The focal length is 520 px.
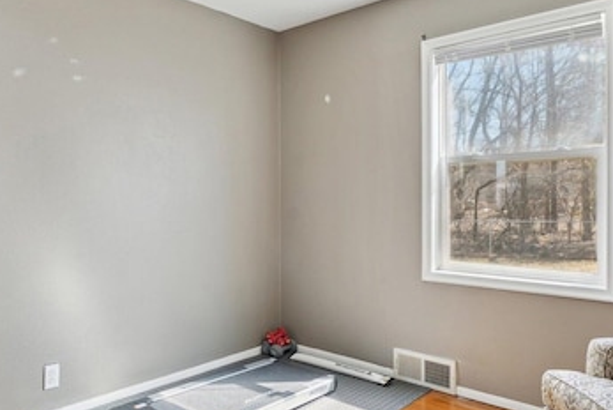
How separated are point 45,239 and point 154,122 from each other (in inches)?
37.8

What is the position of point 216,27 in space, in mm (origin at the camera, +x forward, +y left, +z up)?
(3543, 620, 1200)

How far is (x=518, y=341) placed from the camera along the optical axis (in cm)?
292

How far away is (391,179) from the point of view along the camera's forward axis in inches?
135

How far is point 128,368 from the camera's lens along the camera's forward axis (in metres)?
3.00

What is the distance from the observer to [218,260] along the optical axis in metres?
3.56

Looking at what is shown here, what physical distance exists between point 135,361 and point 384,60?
7.97 ft

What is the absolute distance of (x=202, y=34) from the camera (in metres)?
3.45

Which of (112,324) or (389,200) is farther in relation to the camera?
(389,200)

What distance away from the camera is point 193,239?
3402mm

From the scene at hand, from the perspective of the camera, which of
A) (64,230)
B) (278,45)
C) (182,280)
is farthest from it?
(278,45)

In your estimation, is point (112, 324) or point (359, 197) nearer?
point (112, 324)

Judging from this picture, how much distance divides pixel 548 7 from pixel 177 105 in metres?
2.15

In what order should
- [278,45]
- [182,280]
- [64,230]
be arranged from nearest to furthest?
[64,230], [182,280], [278,45]

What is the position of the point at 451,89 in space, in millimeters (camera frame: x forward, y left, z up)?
(3239, -859, 693)

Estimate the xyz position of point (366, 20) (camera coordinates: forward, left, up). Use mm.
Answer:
(3528, -385, 1217)

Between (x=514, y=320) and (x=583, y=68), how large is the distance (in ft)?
4.45

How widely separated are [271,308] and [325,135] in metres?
1.36

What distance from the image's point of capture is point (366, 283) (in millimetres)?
3546

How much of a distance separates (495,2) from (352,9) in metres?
0.96

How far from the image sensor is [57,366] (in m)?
2.66

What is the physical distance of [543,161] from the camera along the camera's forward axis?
9.54 feet

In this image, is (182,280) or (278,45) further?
(278,45)
